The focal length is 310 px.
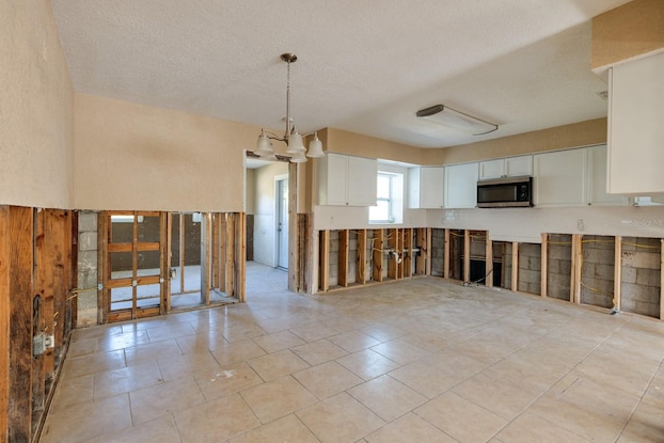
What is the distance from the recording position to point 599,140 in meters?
4.32

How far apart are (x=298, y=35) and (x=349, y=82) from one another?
95cm

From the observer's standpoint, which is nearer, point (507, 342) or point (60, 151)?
point (60, 151)

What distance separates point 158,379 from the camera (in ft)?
8.09

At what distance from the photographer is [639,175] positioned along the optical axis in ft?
6.39

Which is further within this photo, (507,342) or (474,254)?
(474,254)

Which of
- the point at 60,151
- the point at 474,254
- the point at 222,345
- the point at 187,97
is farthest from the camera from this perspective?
the point at 474,254

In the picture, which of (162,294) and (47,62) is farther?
(162,294)

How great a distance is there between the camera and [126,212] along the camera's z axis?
386 centimetres

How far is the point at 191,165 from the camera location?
426cm

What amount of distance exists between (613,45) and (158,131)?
455 centimetres

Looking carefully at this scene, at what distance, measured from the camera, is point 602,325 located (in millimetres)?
3857

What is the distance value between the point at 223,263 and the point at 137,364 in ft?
8.26

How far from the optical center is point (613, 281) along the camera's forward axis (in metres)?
4.45

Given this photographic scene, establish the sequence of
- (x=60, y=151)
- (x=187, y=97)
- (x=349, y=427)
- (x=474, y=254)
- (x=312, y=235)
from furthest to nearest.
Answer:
(x=474, y=254)
(x=312, y=235)
(x=187, y=97)
(x=60, y=151)
(x=349, y=427)

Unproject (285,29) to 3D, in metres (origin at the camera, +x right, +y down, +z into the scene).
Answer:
(-0.35, -1.44, 2.34)

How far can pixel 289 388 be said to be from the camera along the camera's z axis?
2.37 m

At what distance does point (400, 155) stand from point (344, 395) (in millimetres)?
4576

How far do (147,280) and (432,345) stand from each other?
3.53 m

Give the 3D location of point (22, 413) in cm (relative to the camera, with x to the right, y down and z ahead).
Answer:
(-163, 101, 162)

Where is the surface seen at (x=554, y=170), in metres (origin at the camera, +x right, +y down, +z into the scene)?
(3.36, -0.77, 4.76)

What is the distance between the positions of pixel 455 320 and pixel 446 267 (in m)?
2.66

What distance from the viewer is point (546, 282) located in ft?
16.5
